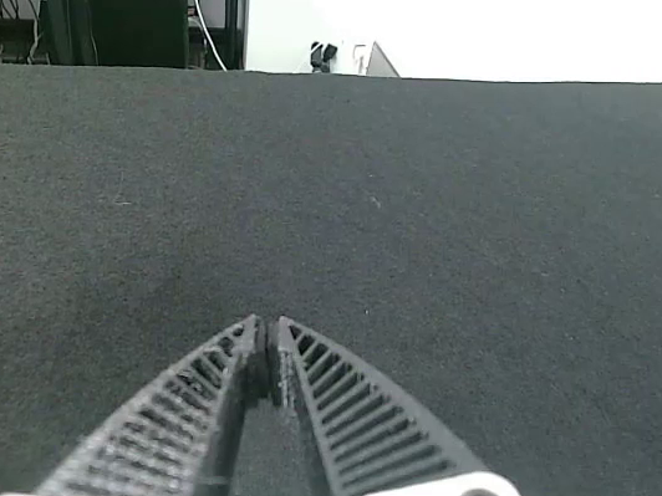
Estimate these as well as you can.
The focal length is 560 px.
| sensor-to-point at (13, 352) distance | 26.9 cm |
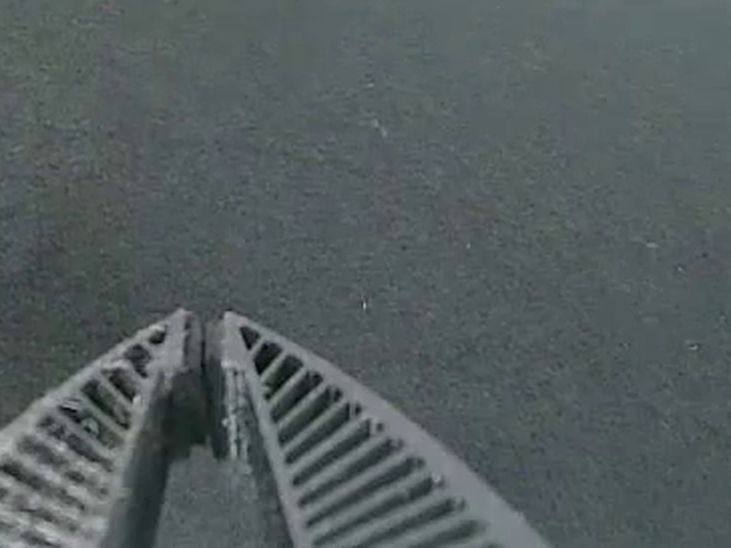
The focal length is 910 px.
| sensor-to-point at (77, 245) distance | 24.9 cm |
